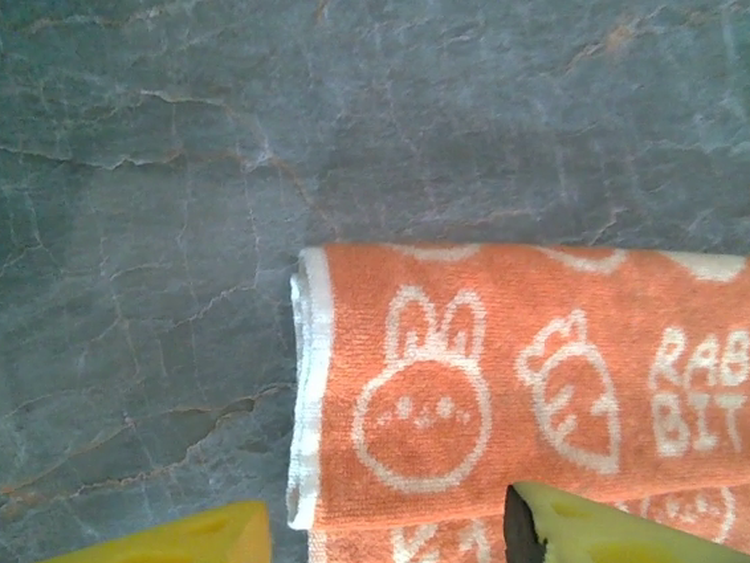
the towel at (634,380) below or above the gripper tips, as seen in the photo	above
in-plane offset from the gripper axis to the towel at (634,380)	right 9.2 cm, down 3.3 cm
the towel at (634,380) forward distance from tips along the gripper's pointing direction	9.6 cm
